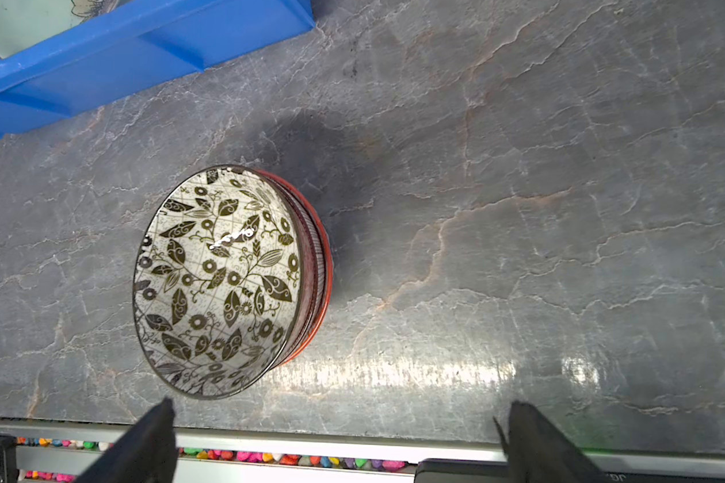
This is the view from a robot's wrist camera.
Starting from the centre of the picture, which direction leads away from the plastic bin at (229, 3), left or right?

right

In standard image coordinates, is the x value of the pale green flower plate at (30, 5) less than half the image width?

yes

